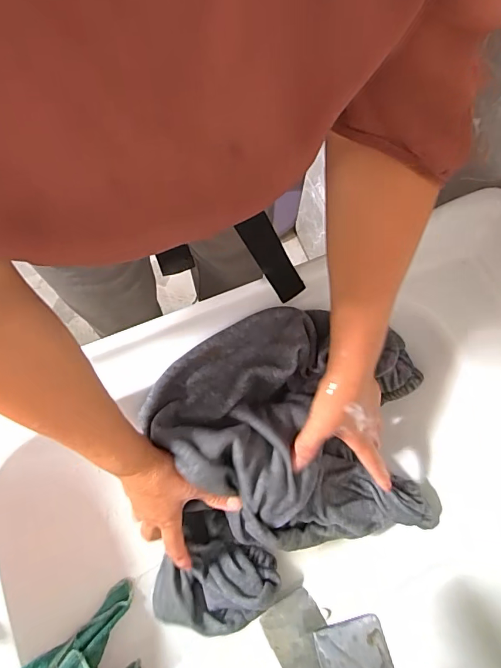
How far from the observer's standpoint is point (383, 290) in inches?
14.01

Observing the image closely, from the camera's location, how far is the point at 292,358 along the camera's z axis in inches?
18.27

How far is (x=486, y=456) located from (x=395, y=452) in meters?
0.104

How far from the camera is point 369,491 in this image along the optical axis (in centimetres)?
50.2

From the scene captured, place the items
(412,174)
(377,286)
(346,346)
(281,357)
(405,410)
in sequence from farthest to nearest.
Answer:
1. (405,410)
2. (281,357)
3. (346,346)
4. (377,286)
5. (412,174)

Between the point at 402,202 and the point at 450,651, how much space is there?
42.0cm

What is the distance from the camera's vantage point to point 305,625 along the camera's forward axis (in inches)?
11.88

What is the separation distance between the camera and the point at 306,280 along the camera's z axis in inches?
19.23

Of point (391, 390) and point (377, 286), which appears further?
point (391, 390)

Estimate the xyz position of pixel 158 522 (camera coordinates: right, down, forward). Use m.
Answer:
(-0.097, 0.198, 0.455)

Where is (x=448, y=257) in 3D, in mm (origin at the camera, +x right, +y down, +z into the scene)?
(243, -94, 531)

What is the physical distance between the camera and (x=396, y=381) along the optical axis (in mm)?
509

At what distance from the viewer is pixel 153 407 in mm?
472

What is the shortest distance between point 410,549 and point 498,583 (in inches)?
3.84

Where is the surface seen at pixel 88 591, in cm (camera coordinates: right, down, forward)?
(-18.0, 28.7, 48.1)

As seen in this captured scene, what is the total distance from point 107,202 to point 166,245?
4.8 cm

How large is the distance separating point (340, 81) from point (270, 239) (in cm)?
21.9

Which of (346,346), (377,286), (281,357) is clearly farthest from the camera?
(281,357)

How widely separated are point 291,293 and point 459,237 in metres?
0.220

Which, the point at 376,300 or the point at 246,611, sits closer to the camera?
the point at 376,300

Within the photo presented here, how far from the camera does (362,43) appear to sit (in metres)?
0.201

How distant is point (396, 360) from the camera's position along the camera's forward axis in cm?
50.6

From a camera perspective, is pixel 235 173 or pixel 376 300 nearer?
pixel 235 173
